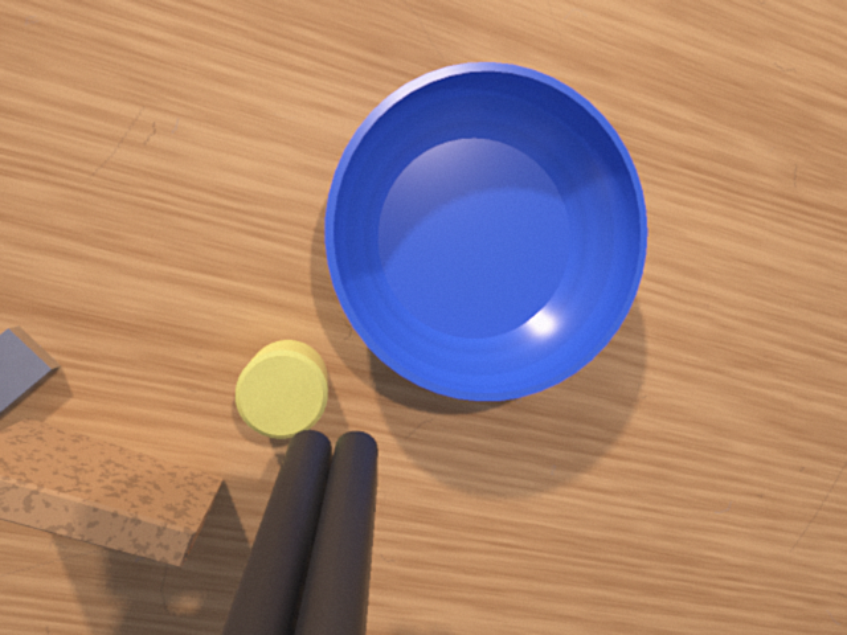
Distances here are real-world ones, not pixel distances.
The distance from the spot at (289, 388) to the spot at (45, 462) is 6.8 centimetres.
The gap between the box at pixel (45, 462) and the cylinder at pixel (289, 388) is 2.6 centimetres.
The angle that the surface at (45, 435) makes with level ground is 90°.
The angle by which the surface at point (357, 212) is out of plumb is 44°.
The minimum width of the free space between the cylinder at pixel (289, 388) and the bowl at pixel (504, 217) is 1.5 centimetres.
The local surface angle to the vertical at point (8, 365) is 90°.
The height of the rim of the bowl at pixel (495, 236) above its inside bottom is 2.0 centimetres.
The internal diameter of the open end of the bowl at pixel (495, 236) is 9.7 centimetres.
